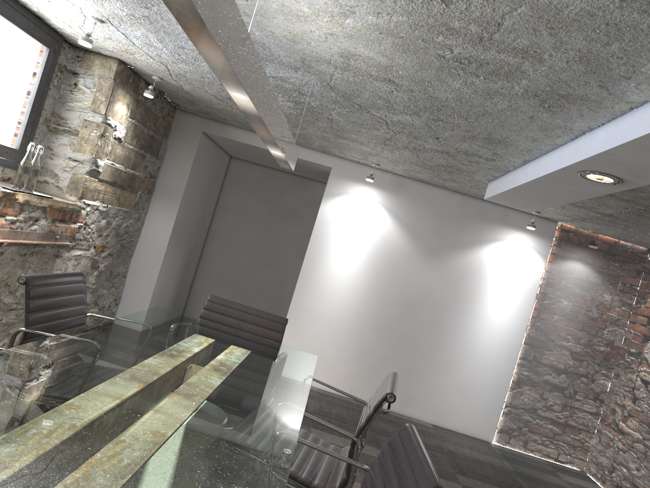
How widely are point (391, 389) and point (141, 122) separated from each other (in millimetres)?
3462

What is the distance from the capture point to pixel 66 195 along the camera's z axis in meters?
4.04

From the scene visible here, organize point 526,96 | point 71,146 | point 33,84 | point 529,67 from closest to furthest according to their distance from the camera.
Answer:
point 529,67 < point 526,96 < point 33,84 < point 71,146

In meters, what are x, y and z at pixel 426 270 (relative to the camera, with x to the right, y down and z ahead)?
(0.96, 0.25, 5.30)

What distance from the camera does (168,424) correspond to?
1476 millimetres

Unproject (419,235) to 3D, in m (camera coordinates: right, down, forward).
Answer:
(0.89, -0.08, 5.30)

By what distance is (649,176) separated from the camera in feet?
8.37

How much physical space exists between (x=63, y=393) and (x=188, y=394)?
0.40 meters

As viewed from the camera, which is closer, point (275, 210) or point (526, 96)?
point (526, 96)

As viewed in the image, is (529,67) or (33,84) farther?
(33,84)

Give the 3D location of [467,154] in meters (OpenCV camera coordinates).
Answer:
(0.95, -0.60, 3.74)

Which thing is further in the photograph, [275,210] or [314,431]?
[275,210]

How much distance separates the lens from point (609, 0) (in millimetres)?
1548

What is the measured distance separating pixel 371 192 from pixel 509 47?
3.33 m

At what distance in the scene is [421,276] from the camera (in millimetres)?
5297

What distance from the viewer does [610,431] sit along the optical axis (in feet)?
11.0

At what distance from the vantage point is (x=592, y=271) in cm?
424

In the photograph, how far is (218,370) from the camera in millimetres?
2143

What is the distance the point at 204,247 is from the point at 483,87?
15.9 feet

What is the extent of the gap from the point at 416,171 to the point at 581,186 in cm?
194

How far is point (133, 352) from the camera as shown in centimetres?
205

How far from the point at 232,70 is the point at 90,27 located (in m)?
2.53

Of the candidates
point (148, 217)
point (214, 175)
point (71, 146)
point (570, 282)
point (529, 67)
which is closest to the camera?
point (529, 67)
